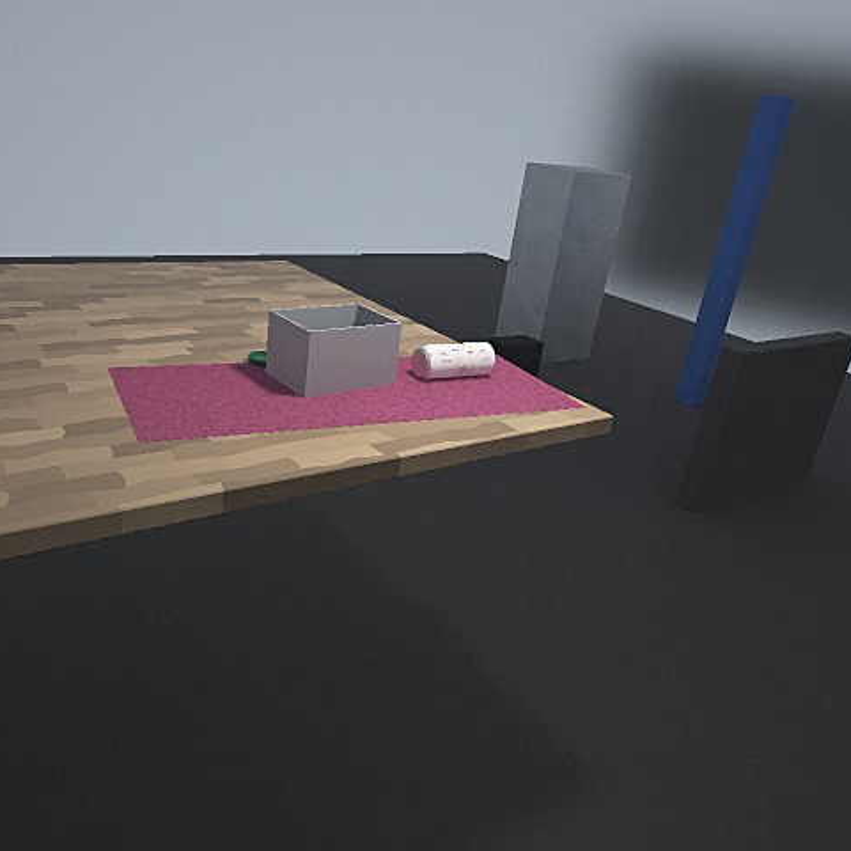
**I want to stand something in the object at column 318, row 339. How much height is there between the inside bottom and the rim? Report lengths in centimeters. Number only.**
9.4

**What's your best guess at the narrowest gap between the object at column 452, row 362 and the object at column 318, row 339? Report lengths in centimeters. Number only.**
5.0

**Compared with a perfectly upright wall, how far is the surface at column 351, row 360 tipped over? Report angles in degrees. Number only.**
0

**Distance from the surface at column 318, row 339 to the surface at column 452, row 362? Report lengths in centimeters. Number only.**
25.0

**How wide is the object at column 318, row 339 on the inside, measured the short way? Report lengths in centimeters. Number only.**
10.4

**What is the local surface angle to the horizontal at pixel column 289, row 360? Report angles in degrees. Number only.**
90

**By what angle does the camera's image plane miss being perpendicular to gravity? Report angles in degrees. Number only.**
68

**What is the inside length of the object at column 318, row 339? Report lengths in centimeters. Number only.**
15.7

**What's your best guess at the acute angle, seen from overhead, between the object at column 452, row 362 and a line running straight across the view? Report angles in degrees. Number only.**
32

